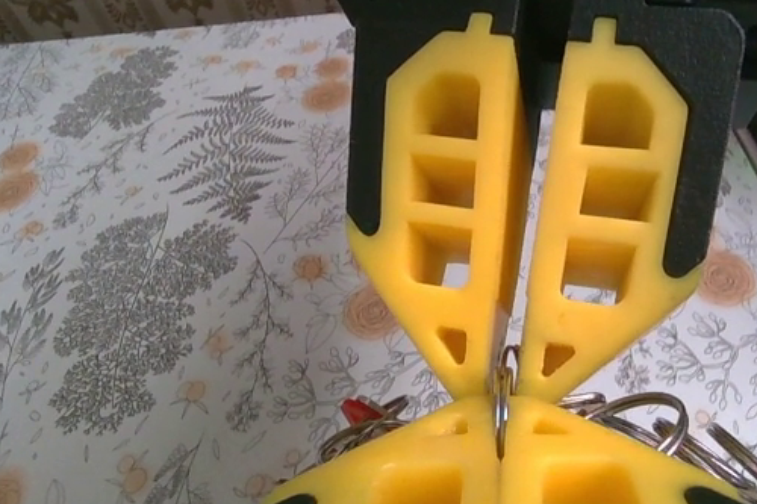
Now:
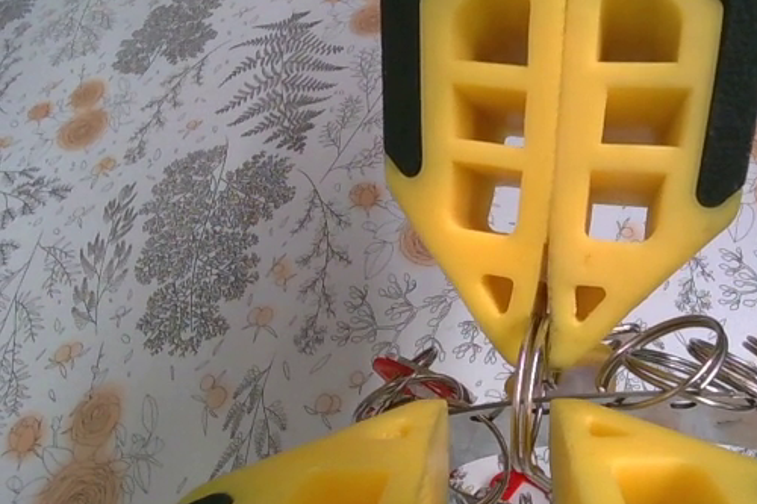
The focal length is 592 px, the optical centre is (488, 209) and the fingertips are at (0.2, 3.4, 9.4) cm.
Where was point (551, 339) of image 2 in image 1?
[517, 390]
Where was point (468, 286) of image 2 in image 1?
[424, 337]
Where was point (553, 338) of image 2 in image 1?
[519, 389]
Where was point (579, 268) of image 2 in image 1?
[552, 325]
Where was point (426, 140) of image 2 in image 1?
[384, 202]
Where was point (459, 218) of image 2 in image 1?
[413, 274]
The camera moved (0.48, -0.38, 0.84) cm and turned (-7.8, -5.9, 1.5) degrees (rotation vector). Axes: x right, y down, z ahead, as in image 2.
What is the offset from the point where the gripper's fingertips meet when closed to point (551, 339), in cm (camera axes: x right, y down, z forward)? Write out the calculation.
Same point in image 1: (517, 390)
Lens distortion: small
Without the rotation = (517, 390) rotated by (7.8, 5.9, -1.5) degrees = (580, 305)
Shift in y = 305 - 339 = -34 px
Pixels from centre = 305 - 209 = 96 px
Depth = (focal length * move down - pixels from centre * move ahead) / shift = (592 * (-0.38) - 96 * 0.84) / (-34) = (-224.96 - 80.64) / (-34) = -305.6 / (-34) = 9.0 cm
Right of the camera = (x - centre x) * depth / focal length = (551 - 488) * 9.0 / 592 = 1.0 cm
Down from the camera = (y - centre y) * depth / focal length = (339 - 209) * 9.0 / 592 = 2.0 cm
Offset = (right, down, depth) - fingertips = (1.0, 2.0, 9.0) - (0.2, 3.4, 9.4) = (0.8, -1.4, -0.4) cm
Is that point where the fingertips would close? maybe
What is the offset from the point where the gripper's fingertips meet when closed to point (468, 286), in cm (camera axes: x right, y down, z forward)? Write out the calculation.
Same point in image 1: (424, 337)
Lens distortion: small
Without the rotation = (424, 337) rotated by (7.8, 5.9, -1.5) degrees = (488, 255)
Shift in y = 255 - 286 = -31 px
Pixels from centre = 255 - 209 = 46 px
Depth = (focal length * move down - pixels from centre * move ahead) / shift = (592 * (-0.38) - 46 * 0.84) / (-31) = (-224.96 - 38.64) / (-31) = -263.6 / (-31) = 8.5 cm
Right of the camera = (x - centre x) * depth / focal length = (468 - 488) * 8.5 / 592 = -0.3 cm
Down from the camera = (y - centre y) * depth / focal length = (286 - 209) * 8.5 / 592 = 1.1 cm
Offset = (right, down, depth) - fingertips = (-0.3, 1.1, 8.5) - (0.2, 3.4, 9.4) = (-0.5, -2.3, -0.9) cm
Is that point where the fingertips would close? no
